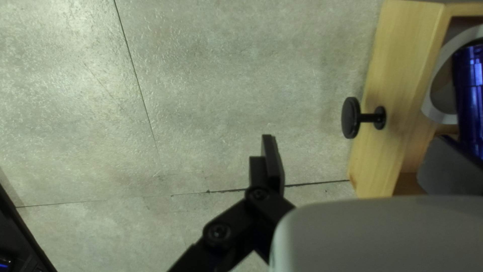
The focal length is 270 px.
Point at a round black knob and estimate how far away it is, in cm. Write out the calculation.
Location: (353, 117)
Opposite edges: (341, 117), (385, 117)
Span in the image = 385 - 341 = 44 px
True span ~ 3.0 cm
Distance = focal length * true span / span in the image = 270 * 3.0 / 44 = 18.4 cm
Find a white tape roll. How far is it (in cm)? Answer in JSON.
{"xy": [472, 34], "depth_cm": 15.7}
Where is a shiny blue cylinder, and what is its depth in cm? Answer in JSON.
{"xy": [468, 56], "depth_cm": 15.8}
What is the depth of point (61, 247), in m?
0.319
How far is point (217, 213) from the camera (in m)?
0.295
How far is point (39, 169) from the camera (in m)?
0.266
